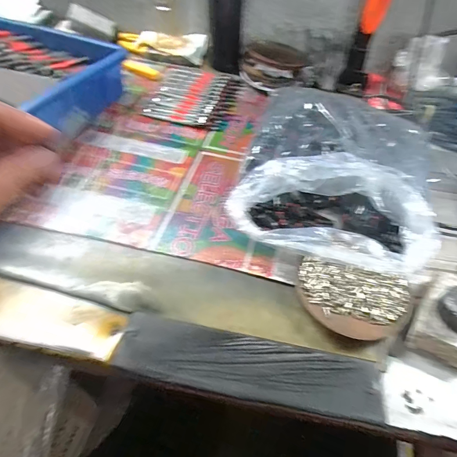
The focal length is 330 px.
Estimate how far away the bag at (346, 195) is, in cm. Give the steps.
Edges: (234, 186), (440, 249)
Real span ≈ 27.4 cm
Apparent span = √((440 − 234)² + (249 − 186)²) = 215 px
Distance = focal length × real span / apparent span = 330 × 27.4 / 215 = 42.1 cm
